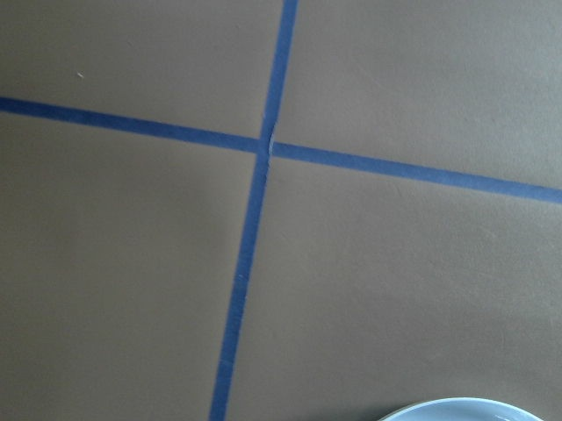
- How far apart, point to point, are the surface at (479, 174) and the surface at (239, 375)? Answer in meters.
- roughly 0.205 meters
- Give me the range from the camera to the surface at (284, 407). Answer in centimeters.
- roughly 25.9 centimeters
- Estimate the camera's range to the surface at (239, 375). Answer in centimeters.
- roughly 25.9 centimeters
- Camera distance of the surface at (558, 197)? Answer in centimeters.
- roughly 27.7 centimeters
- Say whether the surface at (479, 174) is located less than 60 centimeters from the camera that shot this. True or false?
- true
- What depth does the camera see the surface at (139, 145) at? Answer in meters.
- roughly 0.268 meters
